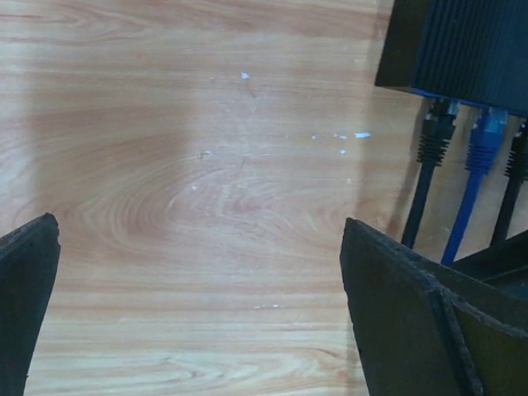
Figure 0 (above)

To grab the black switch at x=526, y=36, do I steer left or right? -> right
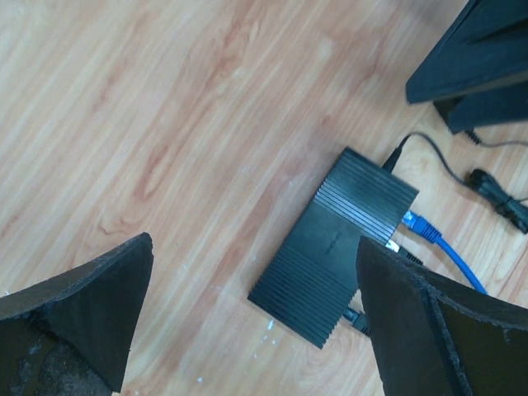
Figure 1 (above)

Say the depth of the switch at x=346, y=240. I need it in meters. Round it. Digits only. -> 0.26
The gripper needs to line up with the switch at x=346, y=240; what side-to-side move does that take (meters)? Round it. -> 0.07 to the right
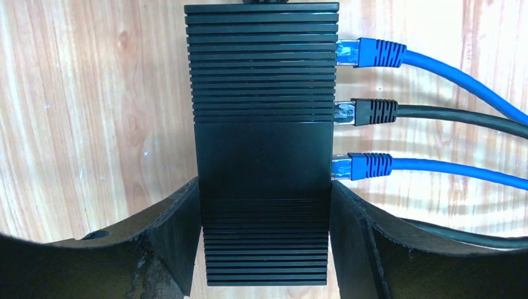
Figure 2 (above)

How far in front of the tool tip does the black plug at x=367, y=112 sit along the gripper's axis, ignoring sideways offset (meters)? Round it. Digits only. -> 0.02
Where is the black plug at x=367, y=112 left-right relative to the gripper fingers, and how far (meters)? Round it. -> 0.05 to the right
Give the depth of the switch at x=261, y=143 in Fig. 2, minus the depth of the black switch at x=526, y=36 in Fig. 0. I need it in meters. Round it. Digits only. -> -0.11
